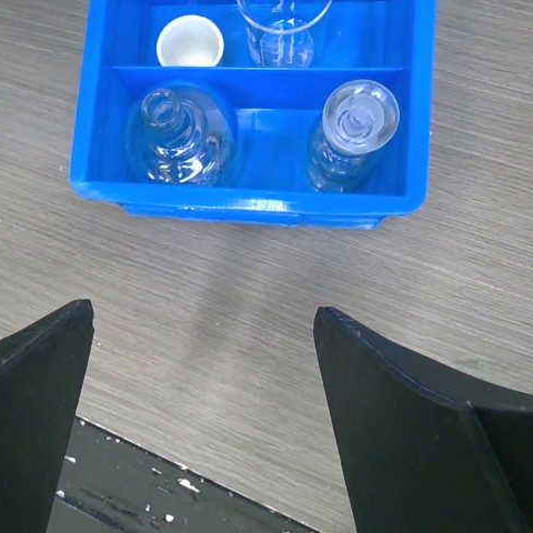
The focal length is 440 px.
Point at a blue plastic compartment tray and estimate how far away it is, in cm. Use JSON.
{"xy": [381, 39], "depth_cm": 30.3}
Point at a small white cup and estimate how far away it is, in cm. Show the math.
Location: (191, 41)
Edges: (158, 40), (223, 40)
Size in the image = 223 - 158 = 65 px
Actual size ~ 4.5 cm
Distance = focal length * actual size / size in the image = 440 * 4.5 / 65 = 30.5 cm
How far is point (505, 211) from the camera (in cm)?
29.7
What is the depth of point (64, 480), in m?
0.332
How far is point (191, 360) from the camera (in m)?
0.323
